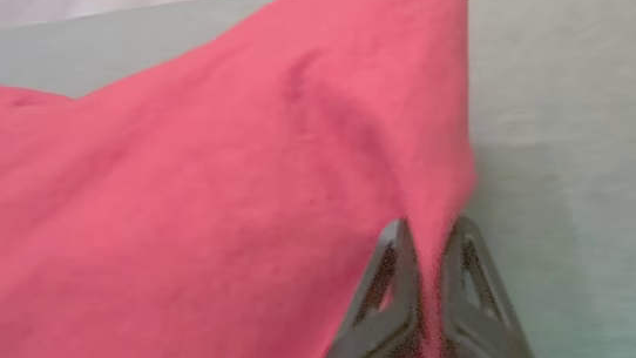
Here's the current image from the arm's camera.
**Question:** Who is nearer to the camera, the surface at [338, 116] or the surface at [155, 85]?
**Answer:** the surface at [338, 116]

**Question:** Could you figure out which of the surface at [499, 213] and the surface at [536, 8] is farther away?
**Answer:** the surface at [536, 8]

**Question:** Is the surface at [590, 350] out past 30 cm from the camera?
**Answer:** no

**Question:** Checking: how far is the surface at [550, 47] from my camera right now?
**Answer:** 19.6 cm

